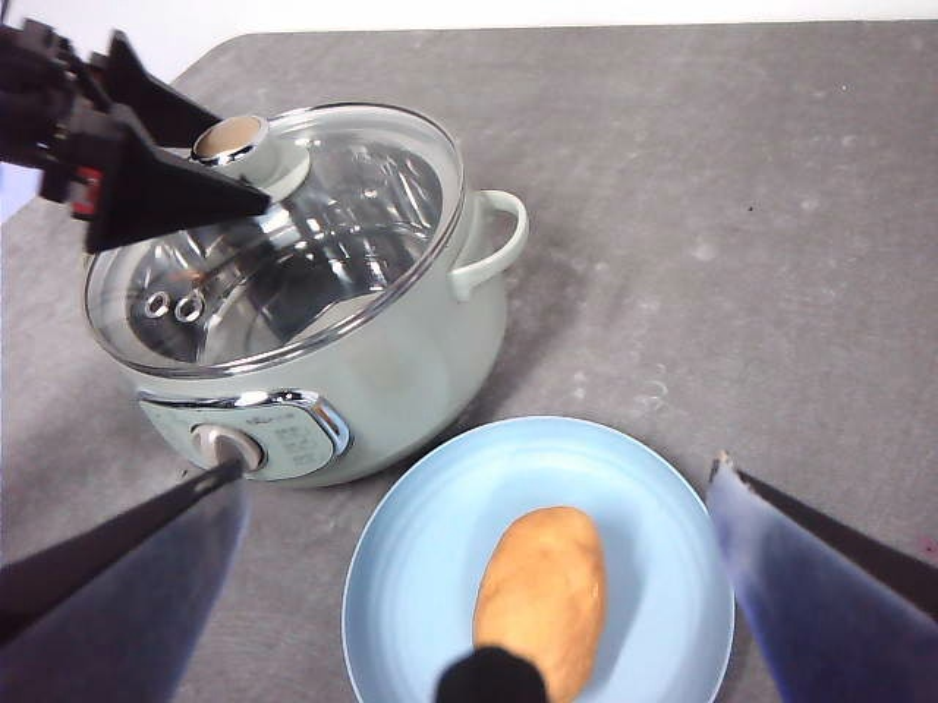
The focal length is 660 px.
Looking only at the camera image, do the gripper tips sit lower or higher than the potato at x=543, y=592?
higher
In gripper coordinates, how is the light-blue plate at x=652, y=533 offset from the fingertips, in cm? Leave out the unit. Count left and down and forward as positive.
-9.4, +15.1, +18.4
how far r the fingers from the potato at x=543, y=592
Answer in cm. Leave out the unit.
4.5
